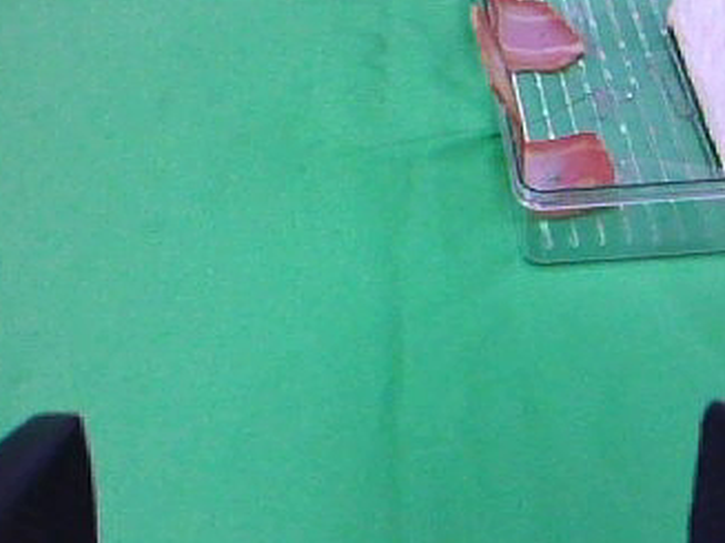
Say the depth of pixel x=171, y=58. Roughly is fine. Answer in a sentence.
I'd say 527 mm.
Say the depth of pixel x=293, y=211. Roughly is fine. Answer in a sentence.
I'd say 466 mm.
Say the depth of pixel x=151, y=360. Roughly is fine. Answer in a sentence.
I'd say 425 mm.
